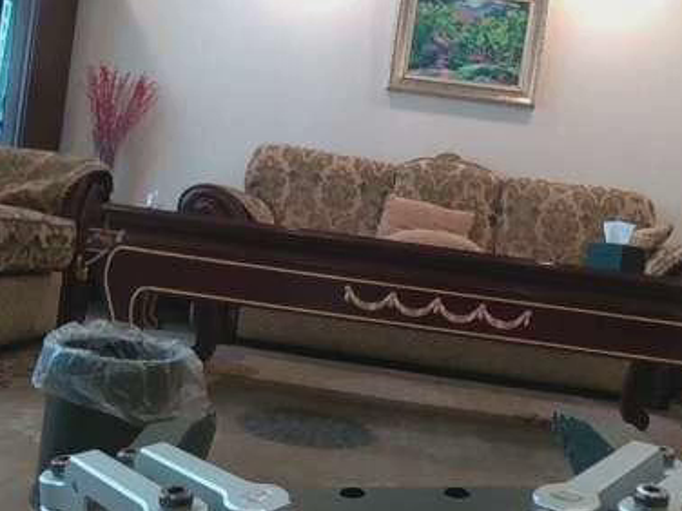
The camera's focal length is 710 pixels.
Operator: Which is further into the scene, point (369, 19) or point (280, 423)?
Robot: point (369, 19)
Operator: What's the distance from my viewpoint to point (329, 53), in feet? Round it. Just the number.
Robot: 13
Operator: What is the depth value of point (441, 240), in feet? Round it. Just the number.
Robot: 10
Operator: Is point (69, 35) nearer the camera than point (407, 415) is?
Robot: No.
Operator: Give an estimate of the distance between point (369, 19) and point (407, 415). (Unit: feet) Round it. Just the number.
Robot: 8
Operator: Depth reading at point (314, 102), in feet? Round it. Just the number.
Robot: 13
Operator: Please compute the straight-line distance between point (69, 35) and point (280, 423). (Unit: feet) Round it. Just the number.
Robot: 10
